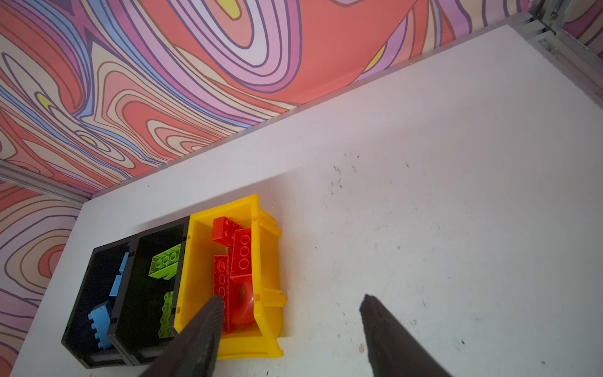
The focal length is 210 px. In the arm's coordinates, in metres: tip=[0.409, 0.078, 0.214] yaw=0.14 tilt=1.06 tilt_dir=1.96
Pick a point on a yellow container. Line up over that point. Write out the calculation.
Yellow container: pixel (254, 342)
Going straight down, the gripper lands at: (357, 316)
Error right in the picture ≈ -0.115 m
Error up in the picture ≈ -0.023 m
Picture right, in the arm's axes = (cos(yaw), sin(yaw)) = (cos(0.14), sin(0.14)) = (0.990, 0.140)
Picture up, in the arm's axes = (-sin(yaw), cos(yaw)) = (-0.140, 0.990)
Move = error right × picture right + error up × picture up = -0.115 × (0.990, 0.140) + (-0.023) × (-0.140, 0.990) = (-0.111, -0.039) m
New position = tip + move = (0.409, 0.078) + (-0.111, -0.039) = (0.298, 0.039) m
Length of the move = √((-0.111)² + (-0.039)²) = 0.118 m
Lined up before moving (within 0.02 m)? 0.118 ≥ 0.02, so no
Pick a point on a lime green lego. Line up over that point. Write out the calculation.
Lime green lego: pixel (164, 264)
Going straight down, the gripper lands at: (357, 316)
Error right in the picture ≈ -0.293 m
Error up in the picture ≈ 0.075 m
Picture right, in the arm's axes = (cos(yaw), sin(yaw)) = (cos(0.14), sin(0.14)) = (0.990, 0.140)
Picture up, in the arm's axes = (-sin(yaw), cos(yaw)) = (-0.140, 0.990)
Move = error right × picture right + error up × picture up = -0.293 × (0.990, 0.140) + 0.075 × (-0.140, 0.990) = (-0.301, 0.033) m
New position = tip + move = (0.409, 0.078) + (-0.301, 0.033) = (0.108, 0.111) m
Length of the move = √((-0.301)² + 0.033²) = 0.303 m
Lined up before moving (within 0.02 m)? 0.303 ≥ 0.02, so no
